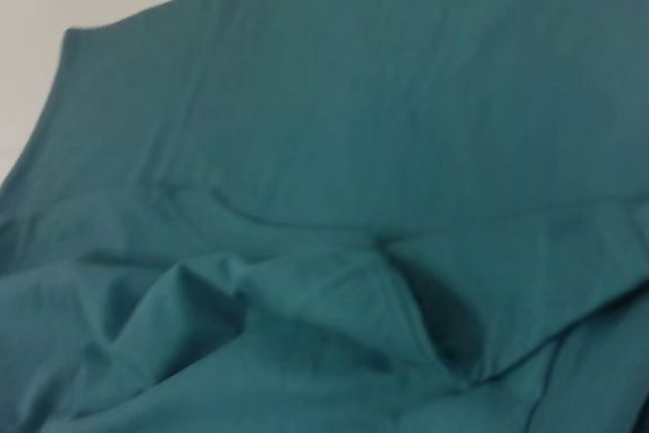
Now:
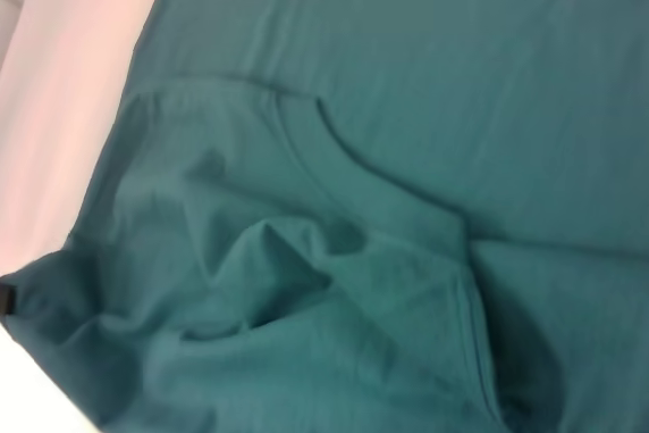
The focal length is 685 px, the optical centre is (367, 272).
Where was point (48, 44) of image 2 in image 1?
out of view
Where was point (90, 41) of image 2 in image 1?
out of view
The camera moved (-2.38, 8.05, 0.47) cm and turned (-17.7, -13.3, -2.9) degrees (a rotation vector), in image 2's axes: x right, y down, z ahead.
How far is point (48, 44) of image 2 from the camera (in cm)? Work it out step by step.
Match in image 1: out of view, so can't triangulate
Depth ≈ 71.7 cm
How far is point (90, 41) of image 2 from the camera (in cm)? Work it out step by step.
Match in image 1: out of view, so can't triangulate
Depth ≈ 64.3 cm
